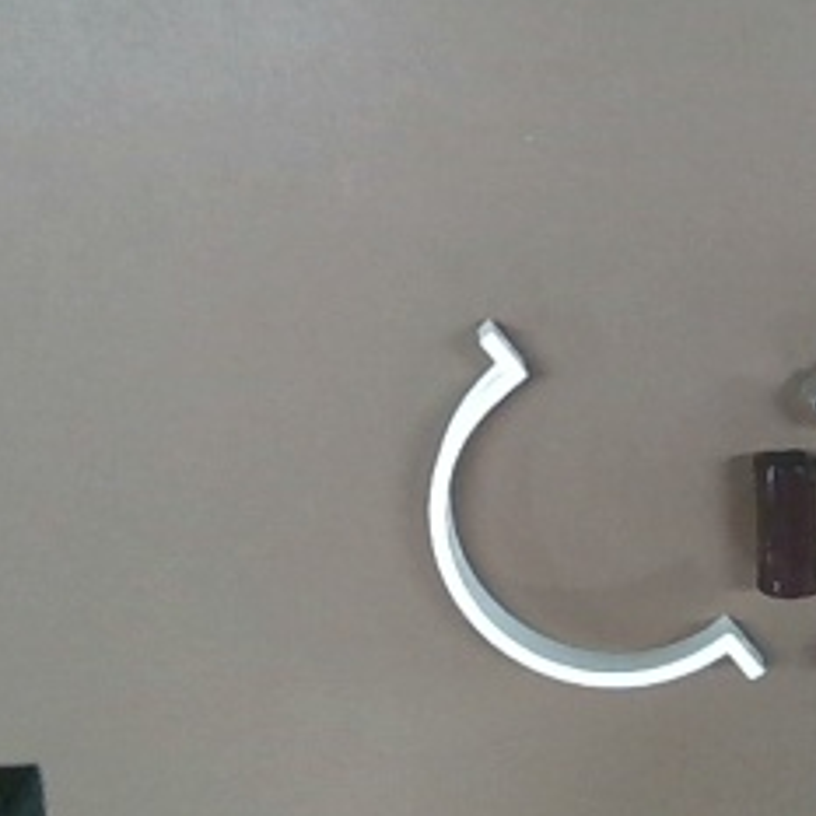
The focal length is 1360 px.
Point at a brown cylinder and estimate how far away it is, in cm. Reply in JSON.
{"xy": [786, 478], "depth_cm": 58.9}
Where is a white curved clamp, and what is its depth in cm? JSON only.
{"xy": [600, 670], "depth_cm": 61.6}
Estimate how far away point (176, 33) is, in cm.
59.3
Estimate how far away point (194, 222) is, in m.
0.61
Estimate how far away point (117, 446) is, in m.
0.63
